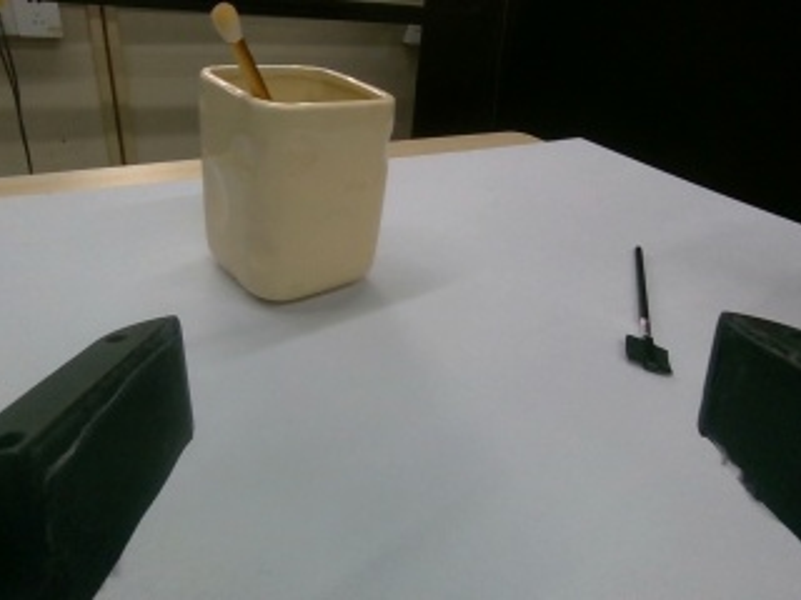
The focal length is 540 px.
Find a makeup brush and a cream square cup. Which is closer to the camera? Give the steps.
Makeup brush: at (234, 31), depth ≈ 22.5 cm
Cream square cup: at (296, 143), depth ≈ 24.9 cm
Compare the depths: 22.5 < 24.9
Closer to the camera: makeup brush
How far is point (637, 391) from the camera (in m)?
0.279
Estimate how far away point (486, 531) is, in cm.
19.9
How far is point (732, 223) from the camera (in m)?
0.505
